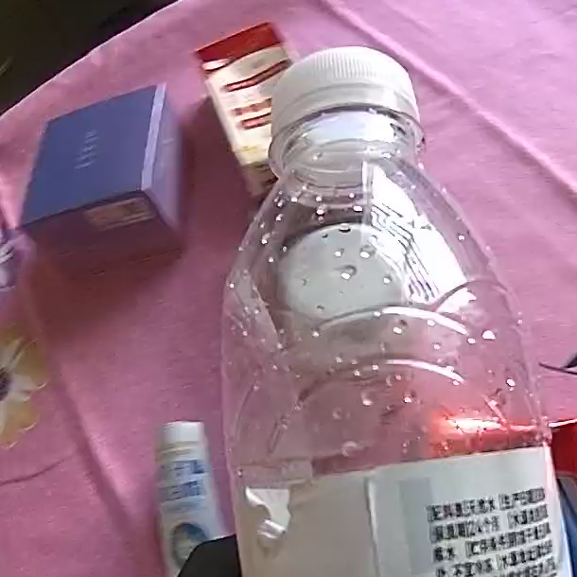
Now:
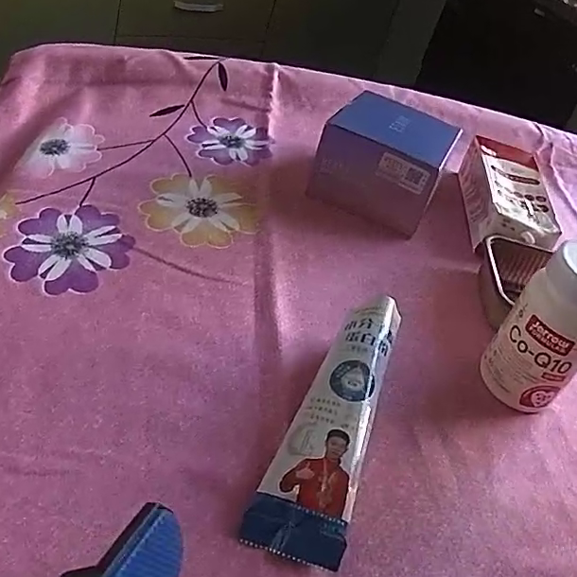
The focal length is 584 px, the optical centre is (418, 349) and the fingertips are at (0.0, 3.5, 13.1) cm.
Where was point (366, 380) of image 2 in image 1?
[195, 542]
